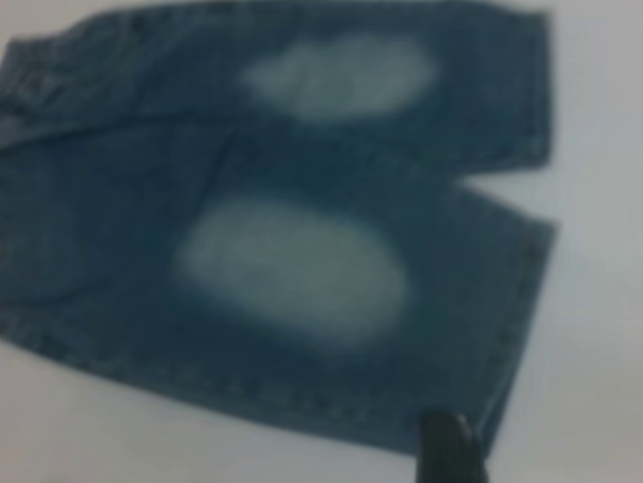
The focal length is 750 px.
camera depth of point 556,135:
57.8 centimeters
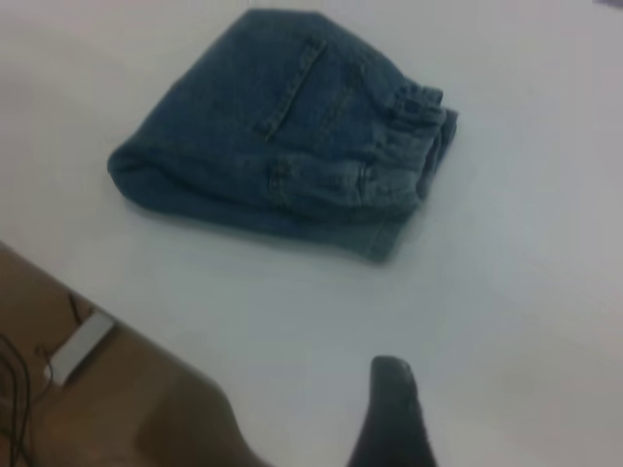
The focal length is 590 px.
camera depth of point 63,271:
48.5 centimeters
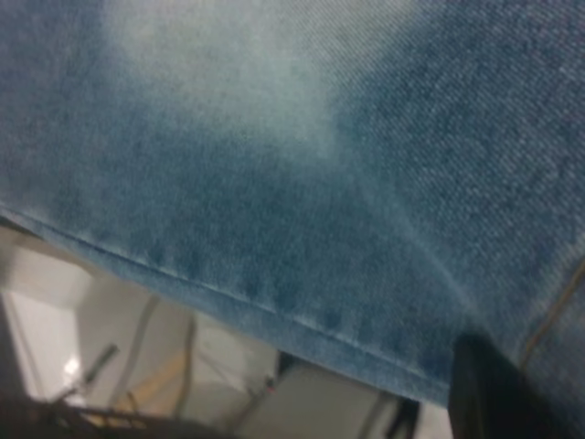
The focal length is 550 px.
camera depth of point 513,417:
9.0 centimeters
